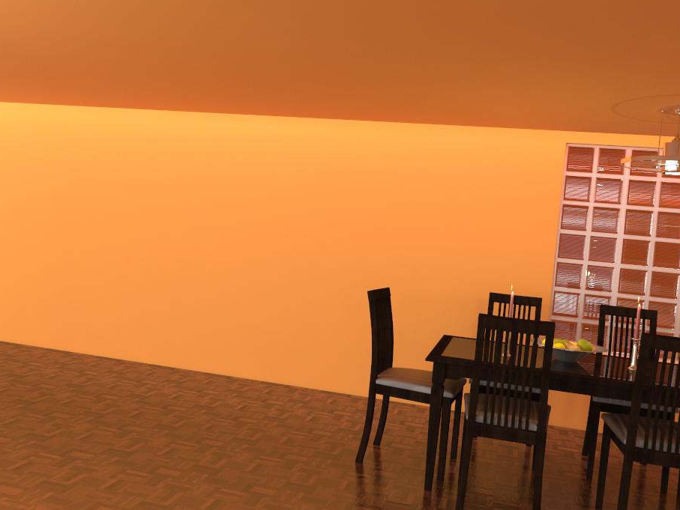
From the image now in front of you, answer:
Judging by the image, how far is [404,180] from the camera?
4.24 meters

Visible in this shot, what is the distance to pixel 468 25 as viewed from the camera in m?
1.97

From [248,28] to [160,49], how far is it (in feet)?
1.91

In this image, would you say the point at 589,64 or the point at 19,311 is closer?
the point at 589,64

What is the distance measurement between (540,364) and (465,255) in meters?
1.41

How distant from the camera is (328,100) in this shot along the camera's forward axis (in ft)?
11.0

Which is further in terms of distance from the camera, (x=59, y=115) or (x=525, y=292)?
(x=59, y=115)

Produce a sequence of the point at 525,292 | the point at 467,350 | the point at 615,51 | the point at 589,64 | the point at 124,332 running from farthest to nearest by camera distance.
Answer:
the point at 124,332 → the point at 525,292 → the point at 467,350 → the point at 589,64 → the point at 615,51

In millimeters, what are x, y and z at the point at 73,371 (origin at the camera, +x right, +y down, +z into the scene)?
(-1711, 749, 4303)

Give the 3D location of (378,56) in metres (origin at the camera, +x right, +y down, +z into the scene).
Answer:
(0.14, -0.73, 2.42)

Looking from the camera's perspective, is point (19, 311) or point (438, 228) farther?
point (19, 311)

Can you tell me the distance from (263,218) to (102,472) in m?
2.15

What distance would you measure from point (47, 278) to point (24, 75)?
1.90 meters

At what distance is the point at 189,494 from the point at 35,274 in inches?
118

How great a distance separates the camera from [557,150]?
13.1ft

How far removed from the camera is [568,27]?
6.25 ft

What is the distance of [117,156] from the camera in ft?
15.6

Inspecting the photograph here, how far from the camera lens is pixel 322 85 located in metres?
3.01

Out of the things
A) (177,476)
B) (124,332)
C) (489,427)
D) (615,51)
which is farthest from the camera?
(124,332)

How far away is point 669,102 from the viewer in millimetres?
2702

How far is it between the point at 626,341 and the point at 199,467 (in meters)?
2.21

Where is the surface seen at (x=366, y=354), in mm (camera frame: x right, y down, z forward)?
(175, 646, 4319)

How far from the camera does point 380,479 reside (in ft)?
9.53
